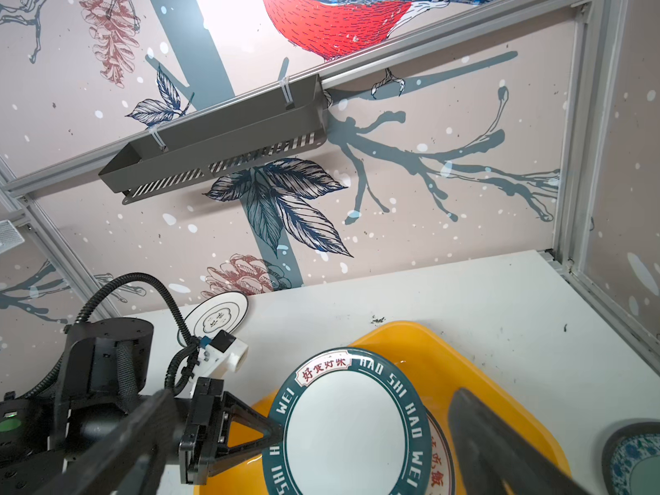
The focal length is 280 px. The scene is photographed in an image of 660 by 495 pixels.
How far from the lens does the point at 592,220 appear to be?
0.537m

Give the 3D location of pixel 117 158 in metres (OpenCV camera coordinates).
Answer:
(-0.396, -0.155, 0.487)

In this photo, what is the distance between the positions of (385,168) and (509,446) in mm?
547

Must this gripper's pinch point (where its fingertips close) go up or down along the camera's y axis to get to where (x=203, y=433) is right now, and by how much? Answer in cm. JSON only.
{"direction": "down", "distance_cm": 12.1}

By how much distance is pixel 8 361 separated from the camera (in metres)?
0.596

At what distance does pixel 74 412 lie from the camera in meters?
0.243

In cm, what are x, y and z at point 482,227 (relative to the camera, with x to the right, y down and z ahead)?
(32.3, -4.1, 61.4)

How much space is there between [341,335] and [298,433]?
237 millimetres

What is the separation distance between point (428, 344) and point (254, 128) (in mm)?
384

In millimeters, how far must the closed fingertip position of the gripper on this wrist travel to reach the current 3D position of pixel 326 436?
264

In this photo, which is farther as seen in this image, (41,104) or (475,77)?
(41,104)

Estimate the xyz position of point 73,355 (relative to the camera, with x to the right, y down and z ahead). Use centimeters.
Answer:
(-22.8, 9.0, 23.1)

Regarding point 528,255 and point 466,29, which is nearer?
point 466,29

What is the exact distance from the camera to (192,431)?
256 mm

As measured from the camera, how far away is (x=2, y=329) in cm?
59.4

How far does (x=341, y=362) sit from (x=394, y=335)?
4.66 inches

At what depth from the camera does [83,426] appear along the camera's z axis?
24.3cm

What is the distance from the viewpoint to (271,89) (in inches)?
18.47

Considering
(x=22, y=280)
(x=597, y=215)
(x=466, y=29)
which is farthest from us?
(x=22, y=280)

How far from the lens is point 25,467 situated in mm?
201

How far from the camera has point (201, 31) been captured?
0.482 meters

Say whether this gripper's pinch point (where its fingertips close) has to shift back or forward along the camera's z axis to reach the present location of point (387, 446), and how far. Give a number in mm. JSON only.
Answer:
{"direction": "forward", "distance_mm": 191}

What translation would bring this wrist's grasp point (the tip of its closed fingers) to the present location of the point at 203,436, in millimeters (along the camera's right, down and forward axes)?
(-119, 124, 171)

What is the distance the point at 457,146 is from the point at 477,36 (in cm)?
16.1

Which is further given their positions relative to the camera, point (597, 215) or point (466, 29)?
point (597, 215)

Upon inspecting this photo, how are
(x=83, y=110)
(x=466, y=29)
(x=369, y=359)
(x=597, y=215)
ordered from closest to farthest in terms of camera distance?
1. (x=369, y=359)
2. (x=466, y=29)
3. (x=597, y=215)
4. (x=83, y=110)

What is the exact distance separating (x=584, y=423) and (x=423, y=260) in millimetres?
368
